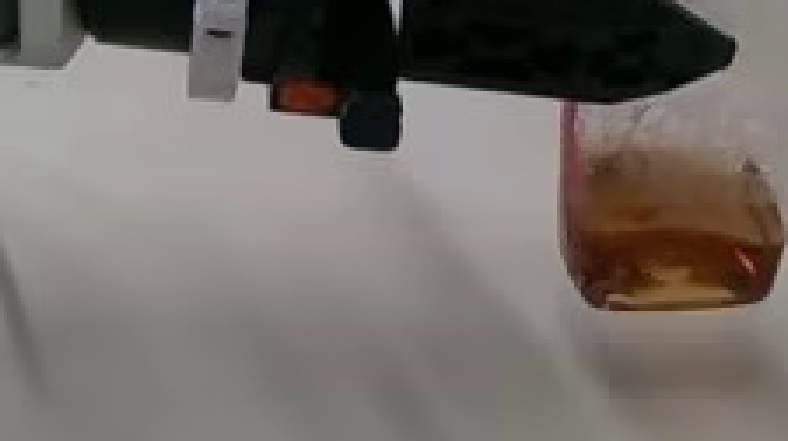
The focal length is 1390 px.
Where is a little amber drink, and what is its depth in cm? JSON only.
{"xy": [670, 236], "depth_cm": 38.1}
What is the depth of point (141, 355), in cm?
36.5
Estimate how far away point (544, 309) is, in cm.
40.6
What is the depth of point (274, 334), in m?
0.38
